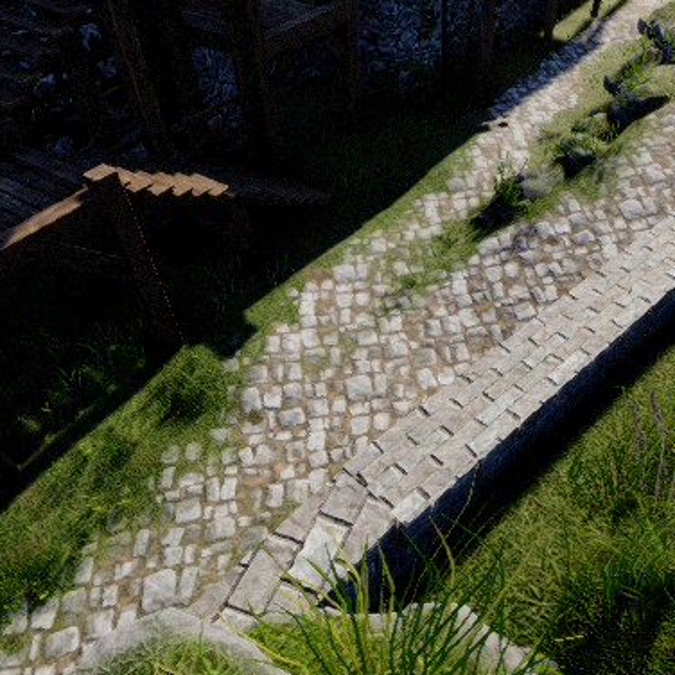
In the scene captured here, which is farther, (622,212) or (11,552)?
(622,212)

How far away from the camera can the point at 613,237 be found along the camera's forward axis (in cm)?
1013

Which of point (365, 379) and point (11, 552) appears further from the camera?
point (365, 379)

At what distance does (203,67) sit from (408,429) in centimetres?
1441

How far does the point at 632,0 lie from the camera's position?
2122 centimetres

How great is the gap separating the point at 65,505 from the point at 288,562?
260 inches

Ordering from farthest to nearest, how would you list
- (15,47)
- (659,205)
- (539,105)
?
(539,105), (659,205), (15,47)

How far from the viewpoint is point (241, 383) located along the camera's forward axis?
9427mm

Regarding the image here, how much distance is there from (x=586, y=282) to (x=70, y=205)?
6.31 m

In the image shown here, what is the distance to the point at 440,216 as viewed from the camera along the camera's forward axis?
40.5ft

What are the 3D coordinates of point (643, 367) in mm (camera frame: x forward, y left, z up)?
(4044, -2316, -225)

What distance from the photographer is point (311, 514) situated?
2.95m

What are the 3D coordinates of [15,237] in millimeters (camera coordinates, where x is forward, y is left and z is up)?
(7241, 3605, 1111)

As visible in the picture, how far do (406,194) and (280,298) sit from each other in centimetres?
436

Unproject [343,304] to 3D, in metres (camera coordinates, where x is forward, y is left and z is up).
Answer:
(10.54, -0.18, 0.58)

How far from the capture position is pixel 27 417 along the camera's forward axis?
30.2ft

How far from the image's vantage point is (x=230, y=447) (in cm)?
877

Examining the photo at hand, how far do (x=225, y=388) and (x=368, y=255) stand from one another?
3970mm

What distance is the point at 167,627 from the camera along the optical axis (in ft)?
6.28

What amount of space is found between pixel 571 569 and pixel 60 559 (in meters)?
7.03

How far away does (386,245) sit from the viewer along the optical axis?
11682 mm

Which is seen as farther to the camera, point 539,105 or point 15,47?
point 539,105

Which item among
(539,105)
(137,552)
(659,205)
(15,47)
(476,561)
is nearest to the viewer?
(476,561)
